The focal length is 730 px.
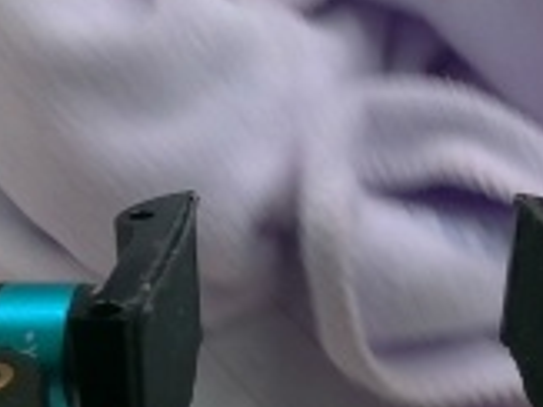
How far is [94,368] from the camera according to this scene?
7.3 cm

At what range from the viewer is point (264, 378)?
150 millimetres

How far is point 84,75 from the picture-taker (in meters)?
0.12

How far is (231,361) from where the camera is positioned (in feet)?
0.50

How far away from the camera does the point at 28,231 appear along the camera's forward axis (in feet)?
0.54

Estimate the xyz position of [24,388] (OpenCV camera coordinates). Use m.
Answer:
(-0.024, 0.018, 0.069)

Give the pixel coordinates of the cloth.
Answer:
(378,151)

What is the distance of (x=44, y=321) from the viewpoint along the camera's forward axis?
0.08 meters

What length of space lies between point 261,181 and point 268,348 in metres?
0.05

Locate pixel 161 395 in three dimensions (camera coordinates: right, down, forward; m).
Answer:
(-0.012, 0.021, 0.078)

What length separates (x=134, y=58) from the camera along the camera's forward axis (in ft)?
0.39

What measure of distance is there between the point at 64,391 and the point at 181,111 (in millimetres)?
56

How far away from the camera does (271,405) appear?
146mm
